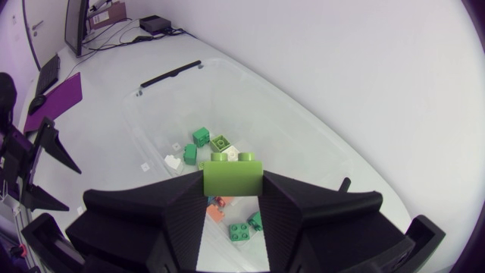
The depth at the lime-green brick is 9.1 cm.
Judging from the image, the lime-green brick is about 3.2 cm long.
